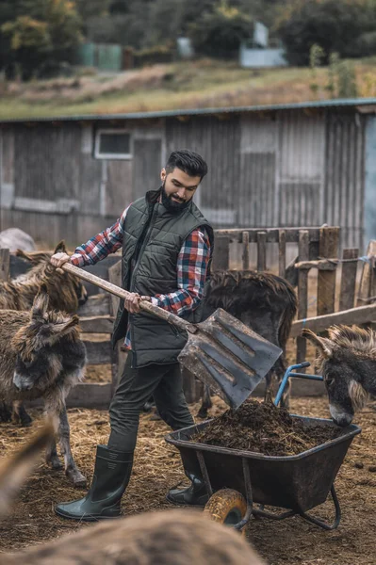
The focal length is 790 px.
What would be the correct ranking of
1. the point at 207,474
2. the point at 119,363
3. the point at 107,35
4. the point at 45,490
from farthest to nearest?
1. the point at 107,35
2. the point at 119,363
3. the point at 45,490
4. the point at 207,474

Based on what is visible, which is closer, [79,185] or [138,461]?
[138,461]

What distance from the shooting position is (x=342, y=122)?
1461 centimetres

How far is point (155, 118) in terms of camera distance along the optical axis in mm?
17266

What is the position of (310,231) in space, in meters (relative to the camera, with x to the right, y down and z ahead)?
(1.29, -0.54, 8.36)

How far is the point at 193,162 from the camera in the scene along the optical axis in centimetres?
472

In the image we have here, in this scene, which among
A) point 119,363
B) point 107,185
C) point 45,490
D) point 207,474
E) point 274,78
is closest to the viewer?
point 207,474

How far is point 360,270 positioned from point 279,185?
2525mm

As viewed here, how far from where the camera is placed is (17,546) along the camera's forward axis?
4559 millimetres

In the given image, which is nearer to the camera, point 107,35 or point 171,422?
point 171,422

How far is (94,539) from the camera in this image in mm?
2332

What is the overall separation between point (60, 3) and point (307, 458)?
170 feet

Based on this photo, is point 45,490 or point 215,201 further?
point 215,201

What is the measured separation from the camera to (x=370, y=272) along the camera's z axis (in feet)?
26.8

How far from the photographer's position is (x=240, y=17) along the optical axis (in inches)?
1892

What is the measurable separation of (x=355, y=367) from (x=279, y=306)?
2106 mm

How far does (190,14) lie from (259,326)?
52.4 metres

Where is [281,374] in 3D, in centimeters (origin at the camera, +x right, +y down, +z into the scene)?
(87, 86, 742)

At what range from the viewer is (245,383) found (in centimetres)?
454

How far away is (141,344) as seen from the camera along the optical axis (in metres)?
4.89

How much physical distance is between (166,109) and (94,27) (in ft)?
116

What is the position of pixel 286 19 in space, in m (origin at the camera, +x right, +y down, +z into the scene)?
(5.26, -14.14, 42.66)

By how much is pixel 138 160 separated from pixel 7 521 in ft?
45.3
